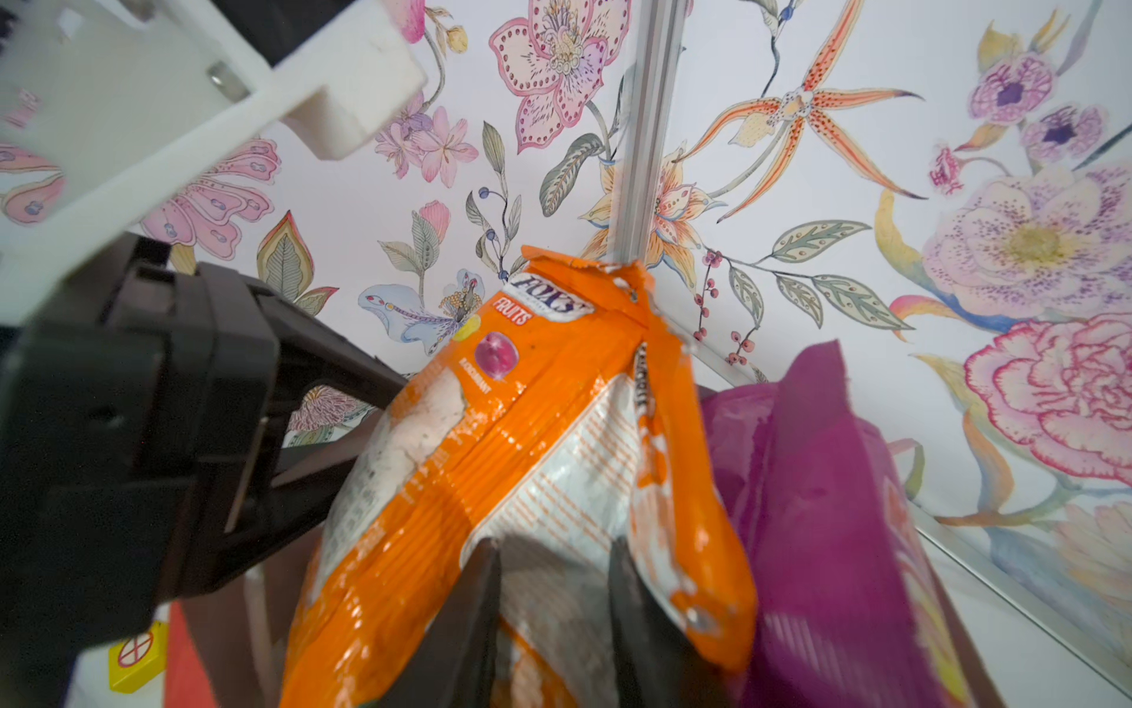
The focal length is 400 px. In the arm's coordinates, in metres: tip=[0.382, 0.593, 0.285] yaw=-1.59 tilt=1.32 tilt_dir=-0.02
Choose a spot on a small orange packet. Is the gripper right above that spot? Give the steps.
Small orange packet: at (540, 446)
Going straight down, the gripper lands at: (555, 565)
Gap right in the picture ≈ -0.004 m
Gap up in the picture ≈ 0.018 m
Picture right, in the arm's axes = (cos(yaw), sin(yaw)) = (cos(-1.59), sin(-1.59)) = (-0.019, -1.000)
Picture up, in the arm's axes = (-sin(yaw), cos(yaw)) = (1.000, -0.019)
Move = gap right × picture right + gap up × picture up = -0.004 × (-0.019, -1.000) + 0.018 × (1.000, -0.019) = (0.018, 0.004) m
New position = tip + move = (0.382, 0.593) + (0.018, 0.004) = (0.400, 0.597) m
Length of the move = √(0.018² + 0.004²) = 0.018 m
Lined up (within 0.02 m)? 0.018 < 0.02, so yes
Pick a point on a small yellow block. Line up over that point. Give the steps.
Small yellow block: at (139, 655)
Going straight down, the gripper lands at: (555, 565)
Gap right in the picture ≈ -0.302 m
Gap up in the picture ≈ 0.035 m, ignoring height (the point only appears below the landing spot because of the viewpoint)
Picture right, in the arm's axes = (cos(yaw), sin(yaw)) = (cos(-1.59), sin(-1.59)) = (-0.019, -1.000)
Picture up, in the arm's axes = (-sin(yaw), cos(yaw)) = (1.000, -0.019)
Move = gap right × picture right + gap up × picture up = -0.302 × (-0.019, -1.000) + 0.035 × (1.000, -0.019) = (0.041, 0.301) m
New position = tip + move = (0.382, 0.593) + (0.041, 0.301) = (0.423, 0.894) m
Length of the move = √(0.041² + 0.301²) = 0.304 m
Lined up already (within 0.02 m)? 0.304 ≥ 0.02, so no
